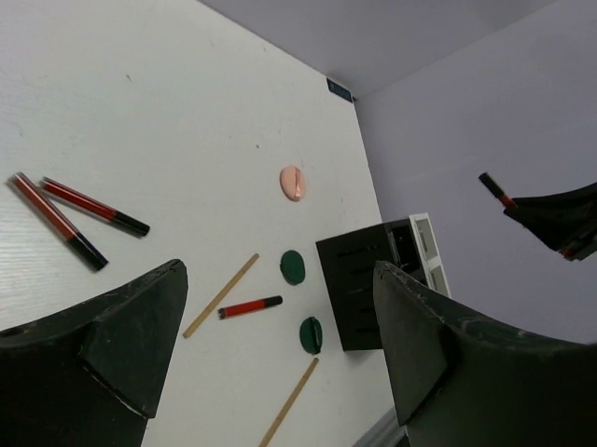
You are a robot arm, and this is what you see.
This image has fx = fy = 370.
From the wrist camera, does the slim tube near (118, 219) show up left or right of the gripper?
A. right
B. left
B
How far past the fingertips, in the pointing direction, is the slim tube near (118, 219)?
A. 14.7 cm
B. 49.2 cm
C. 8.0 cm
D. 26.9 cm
A
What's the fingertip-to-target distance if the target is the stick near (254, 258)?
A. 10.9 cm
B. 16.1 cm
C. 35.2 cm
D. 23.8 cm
C
